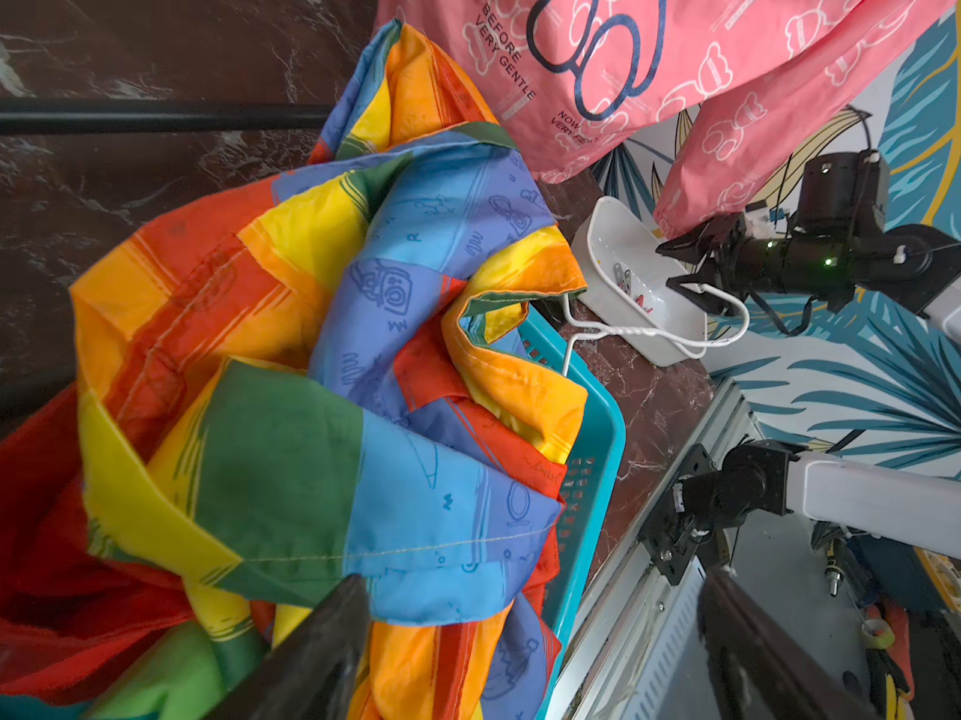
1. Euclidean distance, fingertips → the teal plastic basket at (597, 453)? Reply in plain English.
The distance separating the teal plastic basket at (597, 453) from the fingertips is 0.256 metres.
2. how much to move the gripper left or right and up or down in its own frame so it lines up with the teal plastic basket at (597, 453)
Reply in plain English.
The in-plane displacement from the gripper axis to the teal plastic basket at (597, 453) amounts to 0.054 metres to the right and 0.135 metres down.
